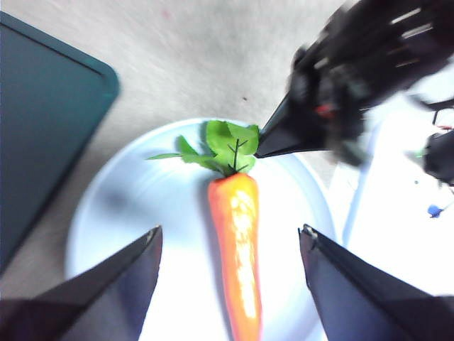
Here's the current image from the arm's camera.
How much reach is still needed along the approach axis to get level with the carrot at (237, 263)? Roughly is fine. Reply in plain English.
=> I'd say 4 inches.
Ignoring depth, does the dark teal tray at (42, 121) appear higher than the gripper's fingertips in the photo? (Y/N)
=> Y.
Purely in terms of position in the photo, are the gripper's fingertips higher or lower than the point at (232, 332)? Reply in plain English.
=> In the photo, the gripper's fingertips appear higher than the point at (232, 332).
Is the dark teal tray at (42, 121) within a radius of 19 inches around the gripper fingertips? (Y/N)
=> Y
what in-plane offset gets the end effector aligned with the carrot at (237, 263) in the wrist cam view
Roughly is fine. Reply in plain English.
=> Adjust 0 inches right and 4 inches down.
